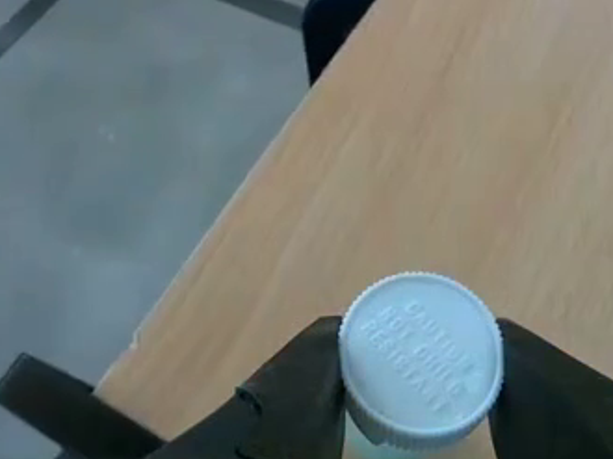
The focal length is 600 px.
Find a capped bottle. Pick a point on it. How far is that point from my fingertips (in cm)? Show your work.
Where the fingertips would meet: pixel (425, 348), depth ≈ 11.0 cm
Capped bottle: pixel (418, 359), depth ≈ 9.0 cm
Ahead = object depth − fingertip depth = 9.0 − 11.0 = -2.0 cm
Right of the fingertips ≈ -0.3 cm
Down from the fingertips ≈ -0.2 cm
Straight-line distance = √(ahead² + right² + down²) = √((-2.0)² + (-0.3)² + (-0.2)²) = 2.0 cm
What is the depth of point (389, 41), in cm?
19.0
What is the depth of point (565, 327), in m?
0.147
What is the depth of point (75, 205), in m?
1.276
